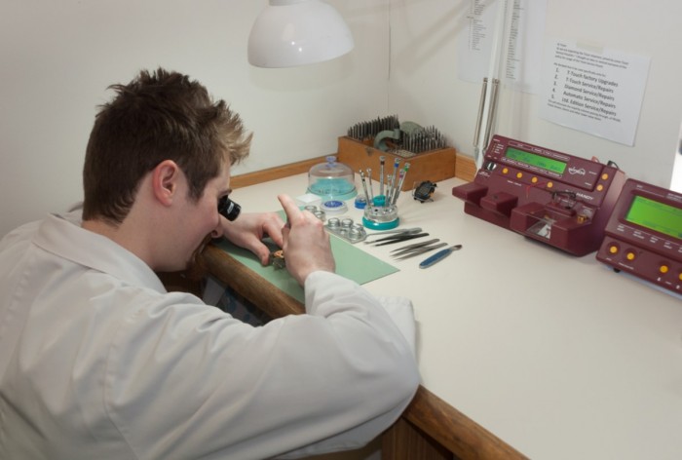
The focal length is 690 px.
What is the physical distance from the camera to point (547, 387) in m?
1.05

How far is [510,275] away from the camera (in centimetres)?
142

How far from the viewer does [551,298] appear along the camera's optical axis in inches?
51.9

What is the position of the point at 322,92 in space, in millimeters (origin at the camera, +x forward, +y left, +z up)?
(2111, 55, 419)

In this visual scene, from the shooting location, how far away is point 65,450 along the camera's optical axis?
2.97ft

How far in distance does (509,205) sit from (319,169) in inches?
22.6

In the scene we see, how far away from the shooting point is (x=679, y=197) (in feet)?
4.36

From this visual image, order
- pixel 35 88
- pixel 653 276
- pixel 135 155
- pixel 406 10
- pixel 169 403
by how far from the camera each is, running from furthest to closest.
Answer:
pixel 406 10 > pixel 35 88 > pixel 653 276 > pixel 135 155 > pixel 169 403

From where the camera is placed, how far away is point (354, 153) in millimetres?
2078

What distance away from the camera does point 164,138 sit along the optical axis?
1111mm

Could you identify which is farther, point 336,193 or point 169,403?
point 336,193

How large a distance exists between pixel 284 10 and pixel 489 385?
862mm

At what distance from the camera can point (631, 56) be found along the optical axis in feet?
5.03

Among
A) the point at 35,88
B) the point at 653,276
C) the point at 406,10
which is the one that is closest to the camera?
the point at 653,276

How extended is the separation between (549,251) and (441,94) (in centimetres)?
72

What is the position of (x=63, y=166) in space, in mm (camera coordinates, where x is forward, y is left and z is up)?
(1762, 703, 162)

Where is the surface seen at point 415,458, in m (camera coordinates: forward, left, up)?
(1.26, -0.14, -0.41)

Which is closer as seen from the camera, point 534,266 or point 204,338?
point 204,338

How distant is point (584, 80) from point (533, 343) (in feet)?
2.51

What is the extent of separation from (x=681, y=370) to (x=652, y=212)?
387 millimetres

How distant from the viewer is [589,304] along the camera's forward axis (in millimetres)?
1298

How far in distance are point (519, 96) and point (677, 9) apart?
1.54 ft

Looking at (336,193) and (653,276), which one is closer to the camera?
(653,276)
